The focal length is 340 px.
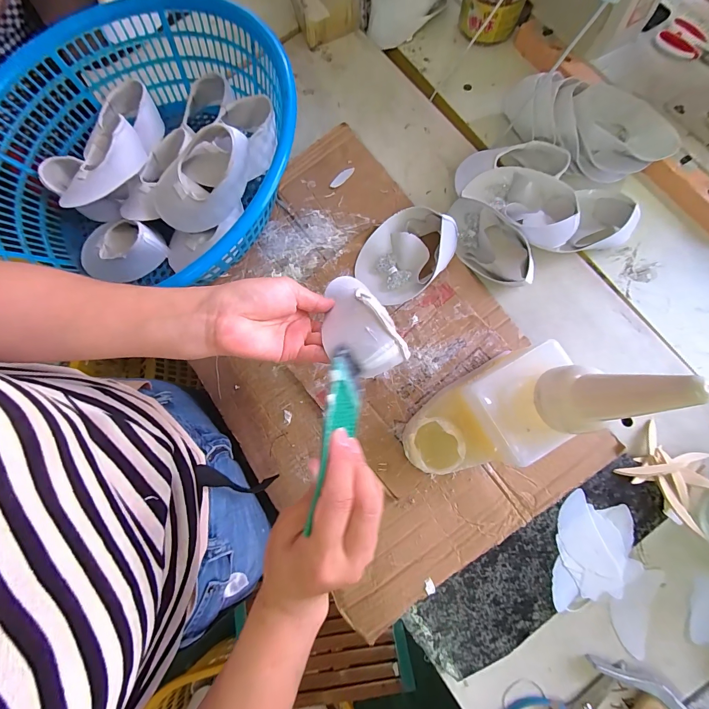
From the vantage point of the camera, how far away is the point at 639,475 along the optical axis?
44.3 centimetres

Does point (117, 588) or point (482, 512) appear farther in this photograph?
point (482, 512)

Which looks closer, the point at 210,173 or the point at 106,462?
the point at 106,462

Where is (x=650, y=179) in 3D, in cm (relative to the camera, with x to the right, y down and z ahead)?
(48.2, -28.5, 54.8)

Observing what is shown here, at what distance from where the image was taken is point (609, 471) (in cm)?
45.9

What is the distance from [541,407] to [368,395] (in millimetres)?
224

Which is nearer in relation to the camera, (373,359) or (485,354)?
(373,359)

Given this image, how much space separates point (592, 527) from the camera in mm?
447

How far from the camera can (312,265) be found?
1.751 feet

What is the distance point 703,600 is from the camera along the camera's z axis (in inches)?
17.14

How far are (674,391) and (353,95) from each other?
0.671m

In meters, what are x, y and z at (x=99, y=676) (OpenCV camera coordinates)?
(-0.143, 0.181, 0.189)

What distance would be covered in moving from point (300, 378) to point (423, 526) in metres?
0.268

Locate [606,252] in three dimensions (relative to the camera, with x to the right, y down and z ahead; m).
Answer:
(0.413, -0.167, 0.550)

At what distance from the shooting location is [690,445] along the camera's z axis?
481 mm

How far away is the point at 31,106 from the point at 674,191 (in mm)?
1066

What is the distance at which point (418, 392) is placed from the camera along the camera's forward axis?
1.583 ft

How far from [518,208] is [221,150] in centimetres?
44.4

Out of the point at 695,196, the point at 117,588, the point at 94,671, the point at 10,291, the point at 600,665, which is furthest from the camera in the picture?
the point at 695,196

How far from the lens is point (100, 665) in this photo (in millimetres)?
190

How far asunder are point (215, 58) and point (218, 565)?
0.761 meters

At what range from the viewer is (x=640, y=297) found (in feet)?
1.747

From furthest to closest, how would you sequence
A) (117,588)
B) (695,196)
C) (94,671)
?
(695,196) > (117,588) > (94,671)
